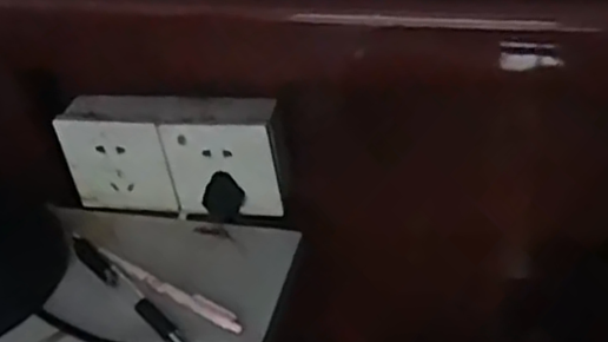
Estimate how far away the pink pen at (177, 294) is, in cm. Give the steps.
Edges: (98, 249), (242, 329)
Actual size across the view: about 11.6 cm
Size in pixels = sqrt((242 - 98)^2 + (329 - 249)^2) = 165 px
Focal length: about 800 px
Depth = focal length * actual size / size in pixels = 800 * 11.6 / 165 = 56.2 cm
